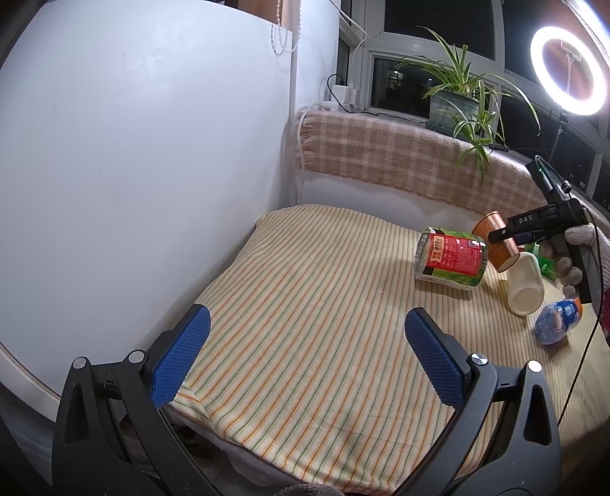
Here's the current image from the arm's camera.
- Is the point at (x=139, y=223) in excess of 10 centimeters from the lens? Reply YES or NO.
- YES
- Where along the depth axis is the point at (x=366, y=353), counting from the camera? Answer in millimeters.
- The point at (x=366, y=353) sits about 222 millimeters away.
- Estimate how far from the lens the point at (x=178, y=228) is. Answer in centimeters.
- 28.2 centimeters.
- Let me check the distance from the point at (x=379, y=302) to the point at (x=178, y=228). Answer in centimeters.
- 28.2 centimeters
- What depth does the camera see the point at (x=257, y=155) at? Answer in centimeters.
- The depth is 40.8 centimeters.
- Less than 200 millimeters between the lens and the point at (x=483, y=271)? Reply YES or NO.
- NO
